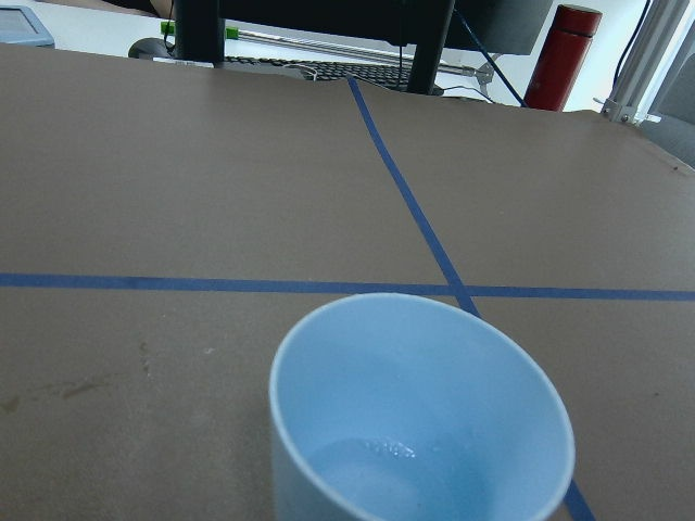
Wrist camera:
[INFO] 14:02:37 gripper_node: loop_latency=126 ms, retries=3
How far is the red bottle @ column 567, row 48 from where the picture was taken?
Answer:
28.3 inches
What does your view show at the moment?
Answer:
I see a light blue, open-topped cup close up on a brown surface with blue lines, with a keyboard, dark monitor-like shapes and a red bottle in the background.
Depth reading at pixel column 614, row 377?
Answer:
10.6 inches
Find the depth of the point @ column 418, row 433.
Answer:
7.0 inches
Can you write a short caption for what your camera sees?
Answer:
A light blue cup on a brown table marked with crossing blue lines.
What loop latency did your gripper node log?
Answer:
126 ms
